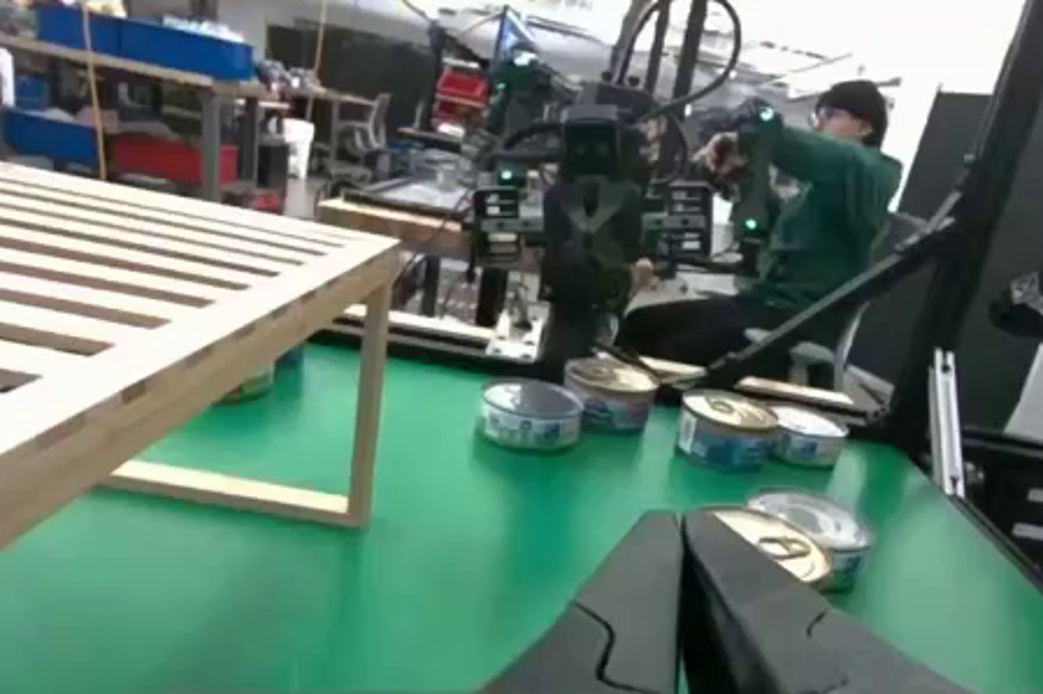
Q1. Is the gold-lidded tin at <614, 386> less wide than 4.7cm? Return a boolean.
A1. false

Q2. Imagine sliding the gold-lidded tin at <614, 386> to where the tin lid at <728, 409> is: how far left/right, up/down and forward/back does it go, by the camera's axes? (Unit: centimeters)
A2. right: 10.2cm, down: 2.1cm and forward: 0.1cm

